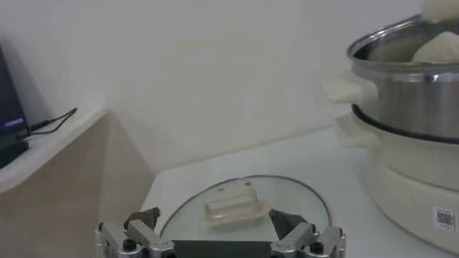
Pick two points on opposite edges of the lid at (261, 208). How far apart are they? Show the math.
Actual size ≈ 26.8 cm
Edges: (178, 208), (327, 208)
Apparent size = 327 - 178 = 149 px
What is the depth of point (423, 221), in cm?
31.6
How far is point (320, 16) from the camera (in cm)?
56.4
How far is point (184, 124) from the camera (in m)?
0.694
